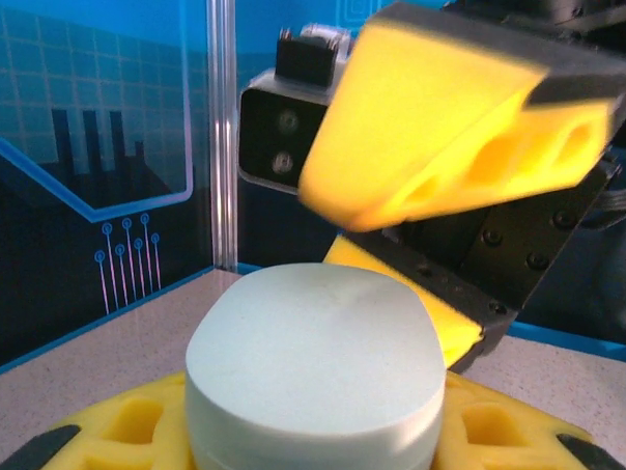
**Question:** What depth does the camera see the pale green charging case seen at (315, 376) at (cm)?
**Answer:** 5.2 centimetres

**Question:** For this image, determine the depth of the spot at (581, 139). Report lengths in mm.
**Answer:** 80 millimetres

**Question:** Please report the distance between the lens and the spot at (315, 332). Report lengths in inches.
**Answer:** 2.5 inches

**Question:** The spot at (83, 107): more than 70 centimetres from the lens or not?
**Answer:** nope

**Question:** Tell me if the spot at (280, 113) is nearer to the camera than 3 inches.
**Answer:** nope

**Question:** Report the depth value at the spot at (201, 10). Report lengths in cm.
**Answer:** 71.4 centimetres

